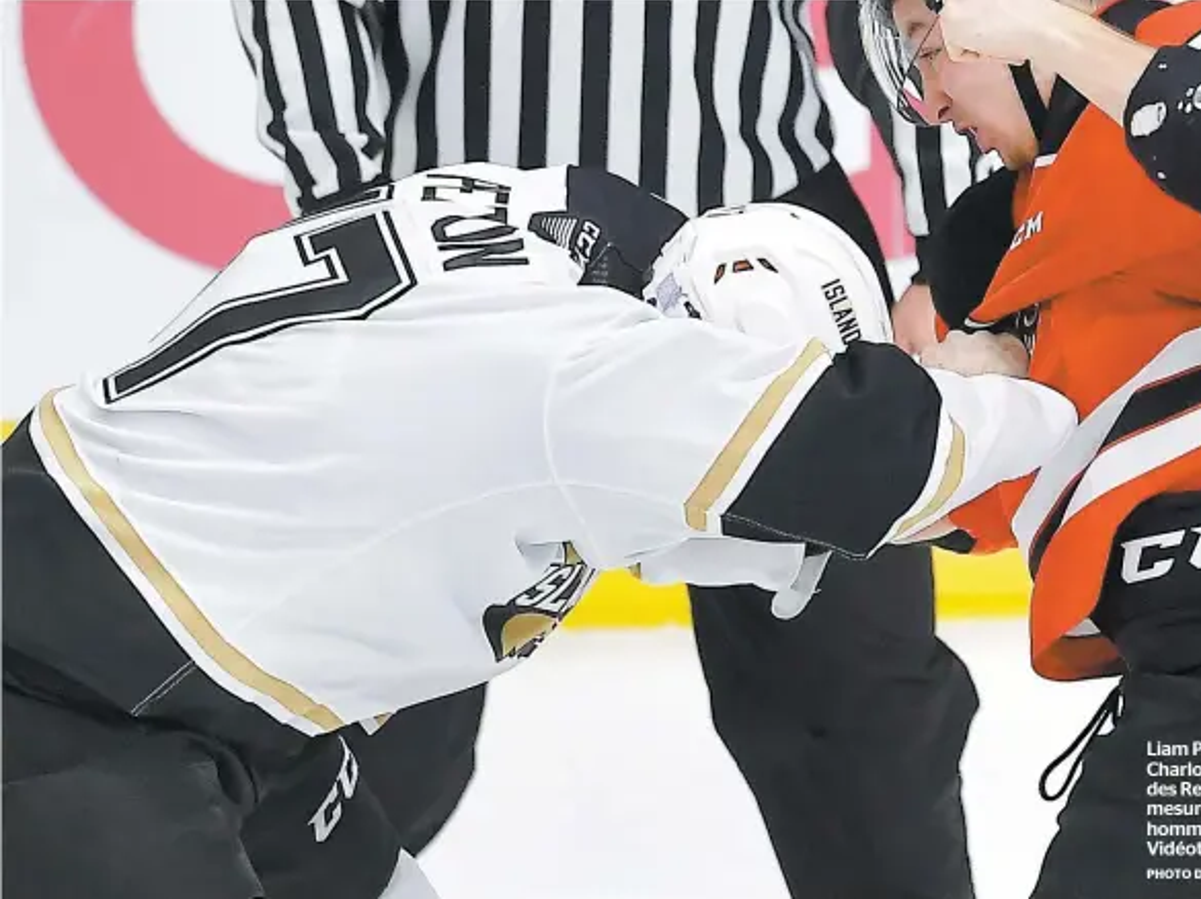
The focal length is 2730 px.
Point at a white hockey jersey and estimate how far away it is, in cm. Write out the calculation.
Location: (481, 452)
Opposite edges: (54, 477), (1064, 419)
Apparent span = sqrt((1064 - 54)^2 + (477 - 419)^2) = 1012 px
True span ≈ 110.3 cm
Depth = focal length * true span / apparent span = 2730 * 110.3 / 1012 = 297.5 cm
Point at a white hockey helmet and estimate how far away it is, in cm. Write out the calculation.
Location: (772, 276)
Opposite edges: (662, 255), (883, 298)
Apparent span = sqrt((883 - 662)^2 + (298 - 255)^2) = 225 px
True span ≈ 25.2 cm
Depth = focal length * true span / apparent span = 2730 * 25.2 / 225 = 305.8 cm
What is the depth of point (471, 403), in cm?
290.8
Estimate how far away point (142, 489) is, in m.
3.000
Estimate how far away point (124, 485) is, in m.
3.005
